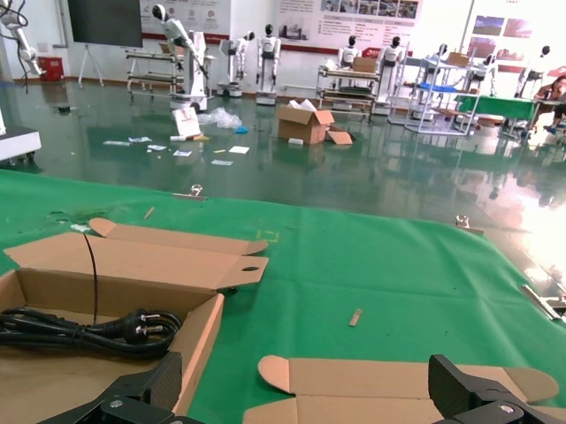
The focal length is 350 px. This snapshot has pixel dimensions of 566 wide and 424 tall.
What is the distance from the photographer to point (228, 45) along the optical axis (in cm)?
586.9

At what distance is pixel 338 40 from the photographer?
5.643 meters

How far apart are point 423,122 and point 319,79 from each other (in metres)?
1.843

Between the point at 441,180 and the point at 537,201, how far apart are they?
86.9cm

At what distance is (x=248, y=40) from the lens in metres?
5.817

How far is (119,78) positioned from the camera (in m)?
6.152

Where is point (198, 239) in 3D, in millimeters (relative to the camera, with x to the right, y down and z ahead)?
(-147, 43, 592)

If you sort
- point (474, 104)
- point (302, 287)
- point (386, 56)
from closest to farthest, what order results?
1. point (302, 287)
2. point (474, 104)
3. point (386, 56)

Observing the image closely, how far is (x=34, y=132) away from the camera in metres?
2.779

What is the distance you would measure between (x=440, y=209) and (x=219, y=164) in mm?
2064

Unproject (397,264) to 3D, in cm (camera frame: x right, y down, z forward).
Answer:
(18.7, 8.3, 57.4)

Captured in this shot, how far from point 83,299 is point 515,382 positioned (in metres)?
0.486

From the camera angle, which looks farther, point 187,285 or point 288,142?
point 288,142

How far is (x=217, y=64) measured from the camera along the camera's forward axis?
603.2 centimetres

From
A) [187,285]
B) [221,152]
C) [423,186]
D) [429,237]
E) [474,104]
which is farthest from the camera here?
[474,104]

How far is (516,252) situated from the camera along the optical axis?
2.345 m

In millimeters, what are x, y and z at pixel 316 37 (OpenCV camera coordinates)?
(516, -2920, 5680)

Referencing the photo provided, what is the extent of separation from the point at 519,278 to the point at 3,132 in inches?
129.92

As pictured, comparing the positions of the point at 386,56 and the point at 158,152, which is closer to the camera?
the point at 158,152

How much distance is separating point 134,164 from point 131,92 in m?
3.534

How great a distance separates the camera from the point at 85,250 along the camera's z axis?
477 millimetres

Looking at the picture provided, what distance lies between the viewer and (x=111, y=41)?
5875 millimetres

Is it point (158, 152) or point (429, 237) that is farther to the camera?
point (158, 152)
